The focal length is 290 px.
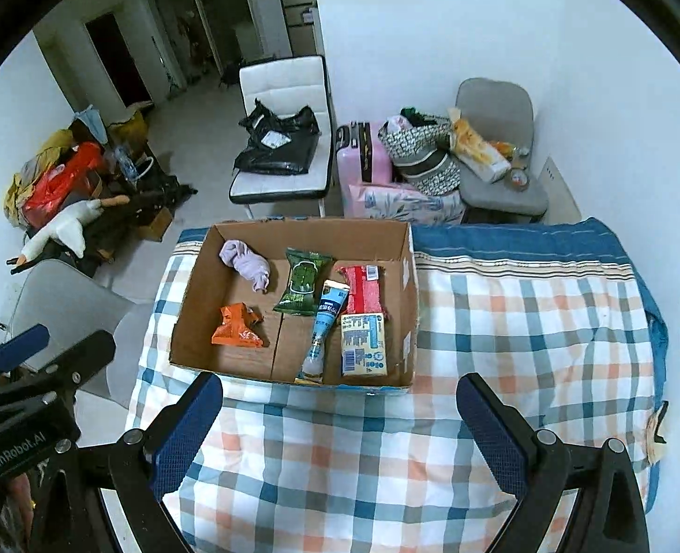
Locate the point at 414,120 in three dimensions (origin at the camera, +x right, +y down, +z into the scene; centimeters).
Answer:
(32.1, -68.0, 109.1)

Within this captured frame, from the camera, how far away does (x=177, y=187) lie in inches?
64.83

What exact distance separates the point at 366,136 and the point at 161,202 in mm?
1358

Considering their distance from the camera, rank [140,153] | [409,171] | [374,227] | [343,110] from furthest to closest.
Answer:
1. [140,153]
2. [343,110]
3. [409,171]
4. [374,227]

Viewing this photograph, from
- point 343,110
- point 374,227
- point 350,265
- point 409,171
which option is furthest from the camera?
point 343,110

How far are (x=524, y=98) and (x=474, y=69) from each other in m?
0.260

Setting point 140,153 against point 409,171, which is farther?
point 140,153

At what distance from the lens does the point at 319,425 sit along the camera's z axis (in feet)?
1.228

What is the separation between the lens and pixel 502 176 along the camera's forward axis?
1.010 meters

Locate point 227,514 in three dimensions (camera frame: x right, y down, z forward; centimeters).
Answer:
(-17.1, 35.7, 30.1)

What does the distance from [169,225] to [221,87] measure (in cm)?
256.0

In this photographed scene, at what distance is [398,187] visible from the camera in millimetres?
1156

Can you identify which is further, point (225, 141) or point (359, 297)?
point (225, 141)

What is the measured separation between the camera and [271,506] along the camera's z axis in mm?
308

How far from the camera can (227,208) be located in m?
1.716

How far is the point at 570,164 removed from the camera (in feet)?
2.582

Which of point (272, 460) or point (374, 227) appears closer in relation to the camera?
point (272, 460)

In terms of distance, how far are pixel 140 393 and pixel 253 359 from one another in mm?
260

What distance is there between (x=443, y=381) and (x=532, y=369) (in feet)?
0.542

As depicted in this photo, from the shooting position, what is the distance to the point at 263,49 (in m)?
2.929

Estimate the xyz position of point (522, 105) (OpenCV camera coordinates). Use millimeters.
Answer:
(806, -777, 925)

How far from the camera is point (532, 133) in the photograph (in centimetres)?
99.4

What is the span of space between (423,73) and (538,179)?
0.698m
